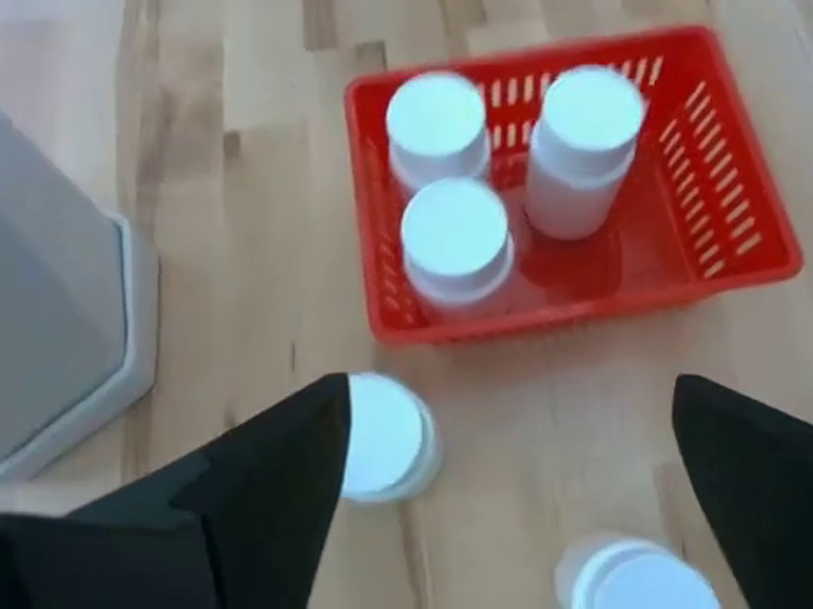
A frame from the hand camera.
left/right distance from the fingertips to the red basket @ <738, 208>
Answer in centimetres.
Something like 10.0 centimetres right.

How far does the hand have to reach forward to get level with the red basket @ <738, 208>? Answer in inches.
5.1 inches from the fingertips.

